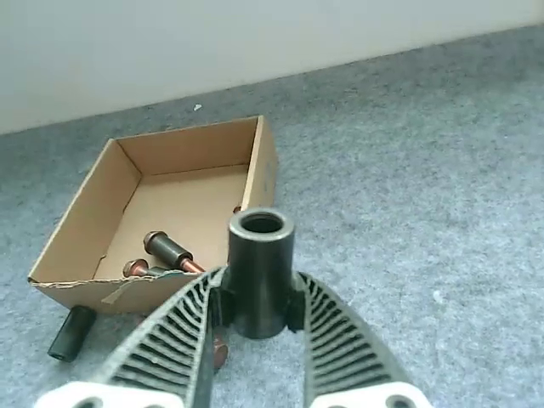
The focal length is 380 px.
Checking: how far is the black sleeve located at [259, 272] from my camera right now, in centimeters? around 9.9 cm
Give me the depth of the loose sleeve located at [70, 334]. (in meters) around 0.269 m
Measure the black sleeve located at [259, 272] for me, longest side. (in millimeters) around 39 mm
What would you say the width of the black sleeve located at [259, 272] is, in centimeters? around 1.8 cm
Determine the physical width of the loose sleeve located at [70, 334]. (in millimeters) around 18 mm
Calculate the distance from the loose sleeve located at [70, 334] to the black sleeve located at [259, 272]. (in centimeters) around 23.2 cm
